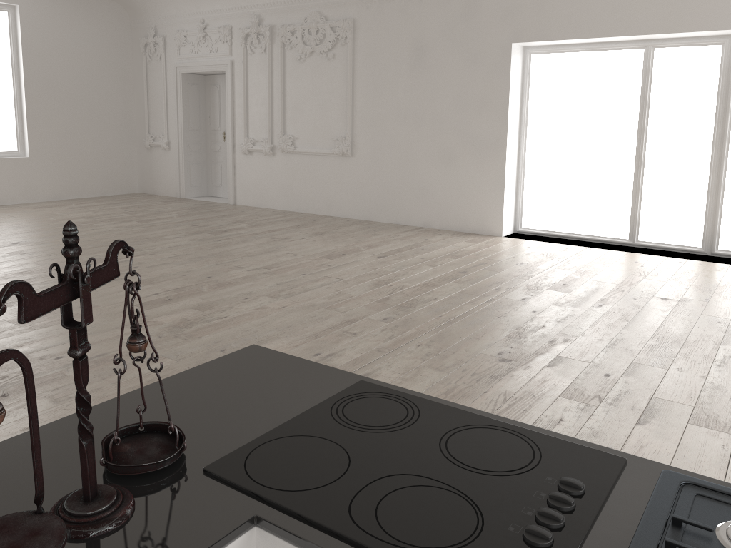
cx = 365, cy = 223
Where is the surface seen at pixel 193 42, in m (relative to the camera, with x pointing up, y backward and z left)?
(3.38, -11.77, 3.20)

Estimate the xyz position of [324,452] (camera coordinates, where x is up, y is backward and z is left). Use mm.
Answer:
(-441, -1217, 79)

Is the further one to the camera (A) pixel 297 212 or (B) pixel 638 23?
(A) pixel 297 212

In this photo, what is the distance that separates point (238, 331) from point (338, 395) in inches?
129

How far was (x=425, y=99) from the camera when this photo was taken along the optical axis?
914 cm

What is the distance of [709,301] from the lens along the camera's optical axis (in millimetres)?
5623

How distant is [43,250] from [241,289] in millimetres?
3032

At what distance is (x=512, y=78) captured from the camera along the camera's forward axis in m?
8.43

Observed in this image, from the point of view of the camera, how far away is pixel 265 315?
502cm

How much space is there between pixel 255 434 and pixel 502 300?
4.49 m

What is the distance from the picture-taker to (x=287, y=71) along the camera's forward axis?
10558 mm

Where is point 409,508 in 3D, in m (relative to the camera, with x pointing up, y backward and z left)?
(-0.47, -1.04, -0.07)

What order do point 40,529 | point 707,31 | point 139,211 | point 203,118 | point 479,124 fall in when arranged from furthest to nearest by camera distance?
point 203,118, point 139,211, point 479,124, point 707,31, point 40,529

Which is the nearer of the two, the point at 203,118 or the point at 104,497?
the point at 104,497

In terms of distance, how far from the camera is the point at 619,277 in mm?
6450

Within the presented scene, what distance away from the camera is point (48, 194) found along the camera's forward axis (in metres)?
11.7

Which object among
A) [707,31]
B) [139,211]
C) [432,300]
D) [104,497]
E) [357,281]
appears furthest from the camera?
[139,211]

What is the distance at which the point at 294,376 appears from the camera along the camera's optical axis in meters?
1.59

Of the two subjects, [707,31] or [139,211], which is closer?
[707,31]

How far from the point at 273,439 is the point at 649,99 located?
7.81 m

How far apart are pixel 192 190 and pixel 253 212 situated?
2.55m

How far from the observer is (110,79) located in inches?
492

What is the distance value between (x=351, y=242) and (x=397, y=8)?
3.62 metres
